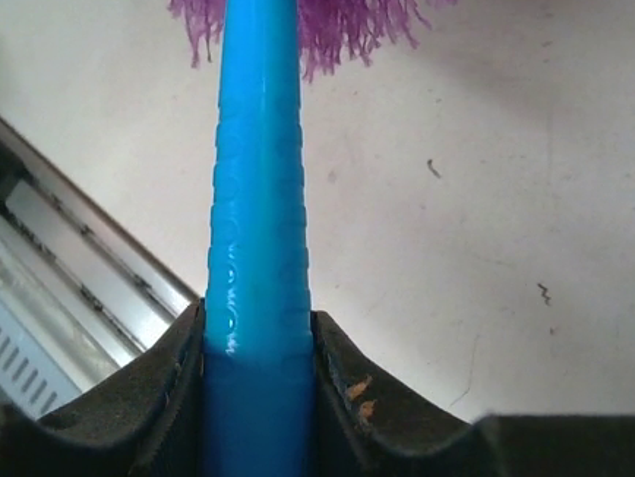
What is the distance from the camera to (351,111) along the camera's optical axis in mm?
332

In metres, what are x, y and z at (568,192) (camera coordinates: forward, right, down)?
(0.291, 0.121, -0.022)

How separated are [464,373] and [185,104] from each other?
0.23 m

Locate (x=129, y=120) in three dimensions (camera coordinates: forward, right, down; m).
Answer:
(0.374, -0.124, -0.078)

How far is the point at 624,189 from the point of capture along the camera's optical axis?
285 mm

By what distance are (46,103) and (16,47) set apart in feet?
0.20

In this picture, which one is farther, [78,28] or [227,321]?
[78,28]

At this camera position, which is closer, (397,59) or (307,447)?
(307,447)

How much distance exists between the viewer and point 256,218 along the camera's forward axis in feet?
0.37

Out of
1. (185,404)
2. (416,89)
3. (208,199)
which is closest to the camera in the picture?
(185,404)

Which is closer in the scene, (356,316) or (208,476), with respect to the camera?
(208,476)

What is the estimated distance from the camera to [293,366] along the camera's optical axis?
10.5cm

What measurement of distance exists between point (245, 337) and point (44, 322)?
30.5 centimetres

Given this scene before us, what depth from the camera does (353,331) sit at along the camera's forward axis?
0.998 feet

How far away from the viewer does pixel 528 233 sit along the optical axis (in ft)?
0.96

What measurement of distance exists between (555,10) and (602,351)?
6.84 inches

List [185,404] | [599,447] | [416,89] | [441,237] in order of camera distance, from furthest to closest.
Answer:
[416,89], [441,237], [185,404], [599,447]

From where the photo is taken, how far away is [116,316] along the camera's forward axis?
34.7 cm

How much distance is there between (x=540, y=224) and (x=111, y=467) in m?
0.28

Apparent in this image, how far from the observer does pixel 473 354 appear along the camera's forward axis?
0.29 m

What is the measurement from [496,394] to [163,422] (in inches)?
9.30

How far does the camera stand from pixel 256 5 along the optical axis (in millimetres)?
124

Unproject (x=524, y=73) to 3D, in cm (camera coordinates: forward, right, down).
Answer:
(30.9, 10.6, -8.5)
